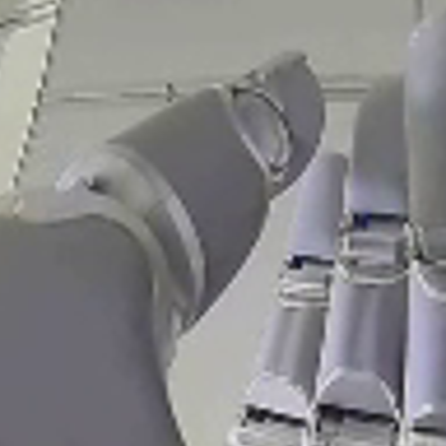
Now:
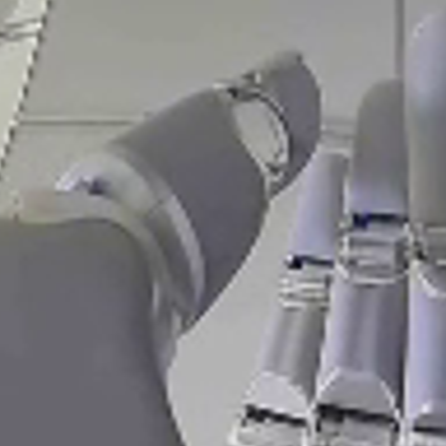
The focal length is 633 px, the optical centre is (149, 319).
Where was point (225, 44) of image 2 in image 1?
[244, 8]
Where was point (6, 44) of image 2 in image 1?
[23, 28]
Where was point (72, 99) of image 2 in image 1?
[93, 77]
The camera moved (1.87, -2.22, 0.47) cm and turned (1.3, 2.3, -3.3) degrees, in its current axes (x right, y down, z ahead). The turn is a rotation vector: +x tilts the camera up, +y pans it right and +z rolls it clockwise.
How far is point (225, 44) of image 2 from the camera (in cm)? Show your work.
Same point in image 1: (244, 8)
Lens distortion: too large to triangulate
Estimated depth ≈ 130.0 cm
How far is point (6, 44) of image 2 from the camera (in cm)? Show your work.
Same point in image 1: (23, 28)
Lens distortion: too large to triangulate
Estimated depth ≈ 174.8 cm
